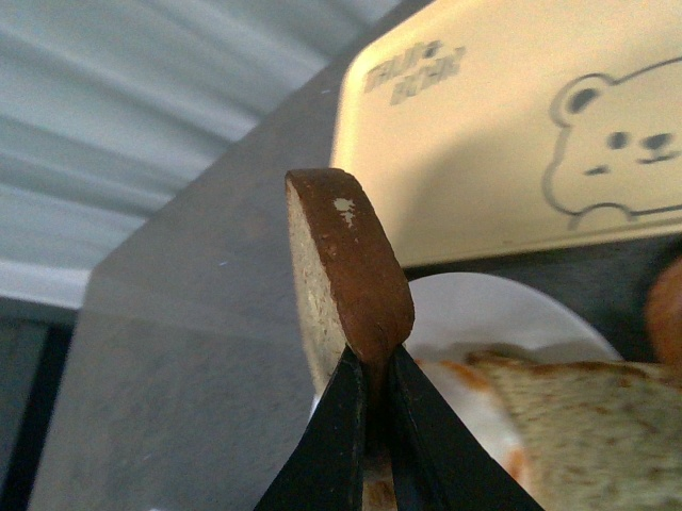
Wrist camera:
Question: Is the spot at (635, 114) nearer than 29 cm to the camera or not? (Y/N)
Answer: Y.

Question: Is the spot at (299, 373) nearer than 80 cm to the camera or not? (Y/N)
Answer: Y.

Question: Is the spot at (555, 243) nearer than 10 cm to the camera or not? (Y/N)
Answer: N.

Question: Is the spot at (416, 176) nearer than 19 cm to the camera or not? (Y/N)
Answer: N.

Question: Is the spot at (149, 414) nearer than 110 cm to the camera or not? (Y/N)
Answer: Y.

Question: Is the spot at (141, 451) nearer than 40 cm to the camera or not? (Y/N)
Answer: N.

Question: How long would a straight line from the spot at (433, 51) to the spot at (299, 373) be in cm? Digits only.
Answer: 28.0

